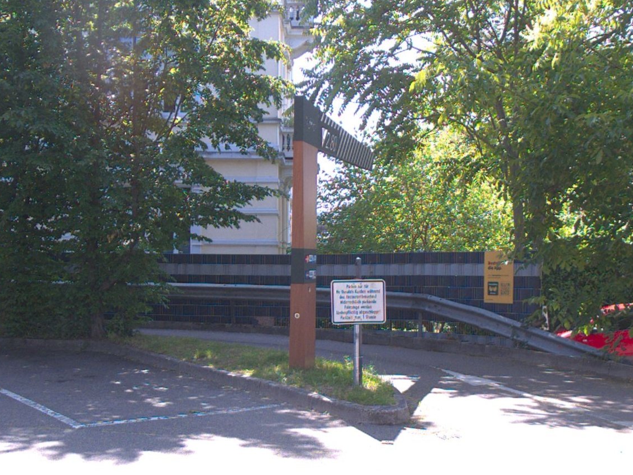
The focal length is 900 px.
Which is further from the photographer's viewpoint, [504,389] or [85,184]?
[85,184]

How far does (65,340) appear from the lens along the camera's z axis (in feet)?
46.5

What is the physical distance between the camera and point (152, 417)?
29.5 ft

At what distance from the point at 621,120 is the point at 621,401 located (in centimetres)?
331

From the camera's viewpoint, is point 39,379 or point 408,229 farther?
point 408,229

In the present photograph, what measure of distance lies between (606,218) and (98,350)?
305 inches

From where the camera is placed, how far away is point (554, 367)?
13.2m

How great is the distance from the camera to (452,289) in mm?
16301

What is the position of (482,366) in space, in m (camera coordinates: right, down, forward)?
(2.41, 1.79, 13.20)

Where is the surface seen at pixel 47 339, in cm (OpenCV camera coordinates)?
(-430, 155, 1416)

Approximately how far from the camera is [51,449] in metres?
7.40

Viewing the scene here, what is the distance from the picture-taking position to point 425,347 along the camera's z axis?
15474 millimetres

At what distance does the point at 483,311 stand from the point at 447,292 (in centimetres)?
123

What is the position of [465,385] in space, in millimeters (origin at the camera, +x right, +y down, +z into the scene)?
(1894, 1793, 11499)

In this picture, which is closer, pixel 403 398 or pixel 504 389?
pixel 403 398

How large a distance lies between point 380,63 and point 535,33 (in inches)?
342

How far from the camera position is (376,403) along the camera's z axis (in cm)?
908

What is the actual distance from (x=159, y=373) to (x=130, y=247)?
7.18ft

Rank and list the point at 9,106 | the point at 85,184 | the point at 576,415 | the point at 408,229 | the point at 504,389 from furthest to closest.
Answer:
the point at 408,229 > the point at 85,184 > the point at 9,106 > the point at 504,389 > the point at 576,415

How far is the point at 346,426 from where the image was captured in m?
8.75

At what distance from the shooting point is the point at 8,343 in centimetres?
1419

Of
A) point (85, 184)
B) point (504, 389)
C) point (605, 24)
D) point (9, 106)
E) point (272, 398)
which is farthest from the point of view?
point (85, 184)

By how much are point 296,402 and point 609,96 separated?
588 centimetres
